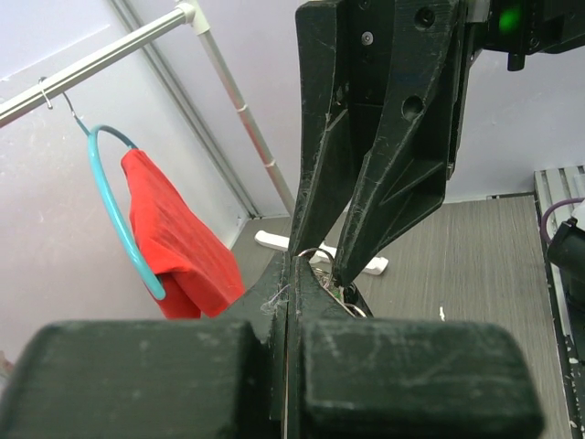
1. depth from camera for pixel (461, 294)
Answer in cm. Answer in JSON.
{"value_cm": 60.0}
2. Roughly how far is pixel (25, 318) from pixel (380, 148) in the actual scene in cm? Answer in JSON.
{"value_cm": 66.7}
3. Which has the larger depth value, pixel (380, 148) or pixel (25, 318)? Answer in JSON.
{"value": "pixel (25, 318)"}
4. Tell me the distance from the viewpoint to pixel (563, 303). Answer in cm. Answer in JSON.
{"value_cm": 52.1}
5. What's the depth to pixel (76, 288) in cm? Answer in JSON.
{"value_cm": 65.0}
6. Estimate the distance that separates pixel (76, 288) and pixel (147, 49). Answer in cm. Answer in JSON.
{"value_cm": 53.1}
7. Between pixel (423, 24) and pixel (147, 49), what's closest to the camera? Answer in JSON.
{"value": "pixel (423, 24)"}
